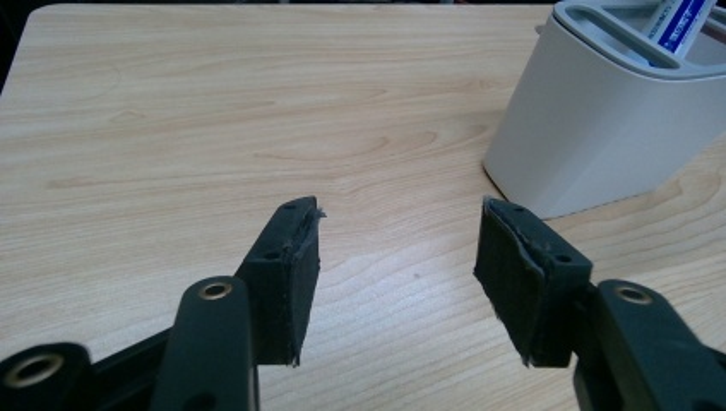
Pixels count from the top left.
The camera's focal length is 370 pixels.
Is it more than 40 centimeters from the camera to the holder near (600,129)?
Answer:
Nope
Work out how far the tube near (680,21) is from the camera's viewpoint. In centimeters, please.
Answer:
20.0 centimeters or so.
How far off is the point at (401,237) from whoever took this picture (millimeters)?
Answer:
Roughly 228 millimeters from the viewpoint.
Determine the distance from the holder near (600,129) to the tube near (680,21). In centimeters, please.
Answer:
Somewhere around 7.9 centimeters.
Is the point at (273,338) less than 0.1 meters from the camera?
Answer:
Yep
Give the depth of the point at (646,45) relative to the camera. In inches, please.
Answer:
The camera is 7.3 inches from the point at (646,45).
